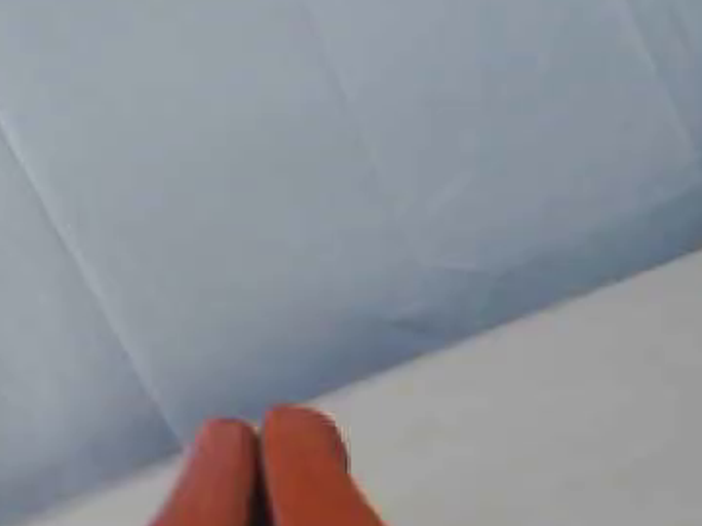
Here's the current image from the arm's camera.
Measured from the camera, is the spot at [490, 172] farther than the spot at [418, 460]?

yes

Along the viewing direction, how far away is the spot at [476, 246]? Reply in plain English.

I'd estimate 0.750 m.

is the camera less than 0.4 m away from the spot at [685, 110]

no

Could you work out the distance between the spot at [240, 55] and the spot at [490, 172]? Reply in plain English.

Just about 0.205 m.

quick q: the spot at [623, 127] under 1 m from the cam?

yes

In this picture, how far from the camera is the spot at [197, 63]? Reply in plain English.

The spot at [197, 63] sits about 0.688 m away.

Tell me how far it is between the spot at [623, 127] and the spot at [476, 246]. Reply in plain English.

Roughly 0.135 m.

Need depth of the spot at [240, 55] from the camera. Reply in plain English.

Looks like 0.687 m.

